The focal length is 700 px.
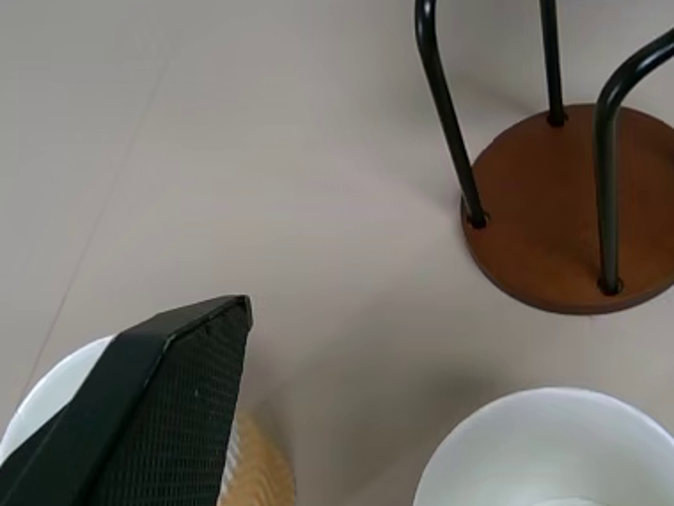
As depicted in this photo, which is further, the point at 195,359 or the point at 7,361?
the point at 7,361

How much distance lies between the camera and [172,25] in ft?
1.473

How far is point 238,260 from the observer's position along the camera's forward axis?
341 mm

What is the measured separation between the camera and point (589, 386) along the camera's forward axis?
0.259m

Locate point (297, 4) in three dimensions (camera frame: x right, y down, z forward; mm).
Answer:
(-23, -148, 422)

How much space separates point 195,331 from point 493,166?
247 mm

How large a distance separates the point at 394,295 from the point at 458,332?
34 millimetres

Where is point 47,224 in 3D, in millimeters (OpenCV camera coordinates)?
(-156, -15, 394)

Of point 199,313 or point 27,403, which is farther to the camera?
point 27,403

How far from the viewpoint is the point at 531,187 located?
0.985ft

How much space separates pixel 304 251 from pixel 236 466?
0.132m

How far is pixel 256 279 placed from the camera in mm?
332

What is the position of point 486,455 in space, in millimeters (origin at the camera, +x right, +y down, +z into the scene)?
(43, 58, 197)

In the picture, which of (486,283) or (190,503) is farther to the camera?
(486,283)

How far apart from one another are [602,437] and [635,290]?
94mm

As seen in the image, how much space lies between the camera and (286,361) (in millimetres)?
305

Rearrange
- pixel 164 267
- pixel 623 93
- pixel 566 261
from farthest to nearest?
1. pixel 164 267
2. pixel 566 261
3. pixel 623 93

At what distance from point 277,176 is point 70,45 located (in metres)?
0.205

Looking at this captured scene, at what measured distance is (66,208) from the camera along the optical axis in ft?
1.297

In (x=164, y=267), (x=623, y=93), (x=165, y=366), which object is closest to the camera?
(x=165, y=366)

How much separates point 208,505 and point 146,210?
0.305 m

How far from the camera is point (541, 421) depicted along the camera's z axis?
7.43 inches

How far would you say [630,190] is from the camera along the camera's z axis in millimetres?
284
